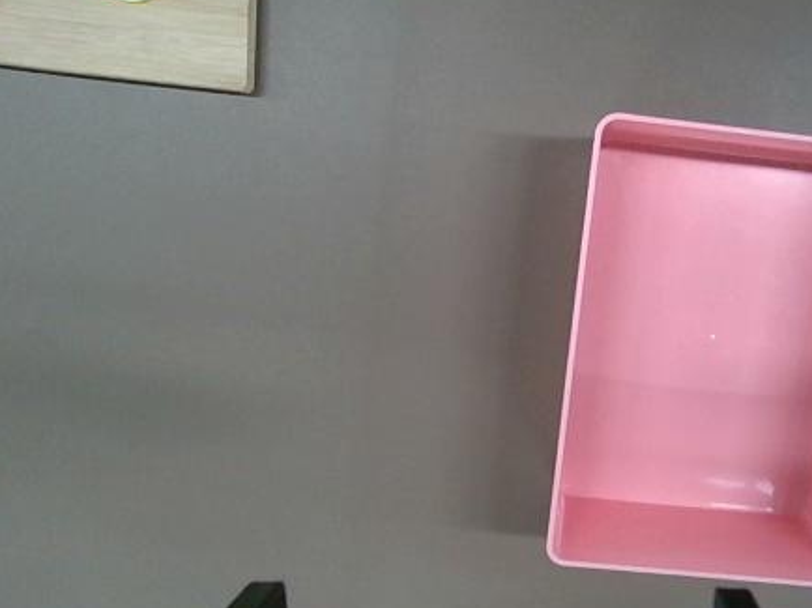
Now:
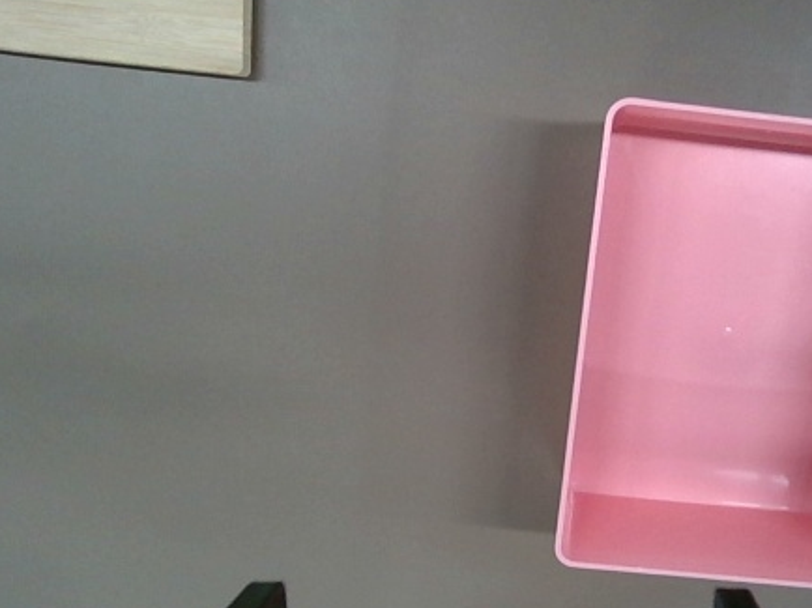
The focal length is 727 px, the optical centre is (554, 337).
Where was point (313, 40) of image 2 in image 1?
[314, 58]
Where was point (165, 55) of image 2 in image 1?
[171, 71]
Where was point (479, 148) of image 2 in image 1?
[473, 162]
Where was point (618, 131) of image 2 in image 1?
[607, 146]
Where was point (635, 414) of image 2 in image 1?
[623, 419]
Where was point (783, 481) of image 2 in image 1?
[767, 484]
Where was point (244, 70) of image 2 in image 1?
[247, 86]
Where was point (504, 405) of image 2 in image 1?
[496, 410]
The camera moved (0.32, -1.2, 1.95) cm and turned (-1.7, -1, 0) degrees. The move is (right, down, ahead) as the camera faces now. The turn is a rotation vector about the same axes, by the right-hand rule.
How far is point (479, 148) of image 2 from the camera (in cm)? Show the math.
In image 1: (473, 162)
Lens distortion: small
Without the rotation = (473, 162) rotated by (1.7, 1, 0) degrees = (485, 139)
Parallax in y = 139 - 148 = -9 px, too small to triangulate
Depth by eye: about 53.9 cm
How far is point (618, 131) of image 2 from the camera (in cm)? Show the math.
In image 1: (607, 146)
Lens distortion: small
Without the rotation = (607, 146) rotated by (1.7, 1, 0) degrees = (620, 122)
Parallax in y = 122 - 131 = -9 px, too small to triangulate
Depth by eye: about 53.6 cm
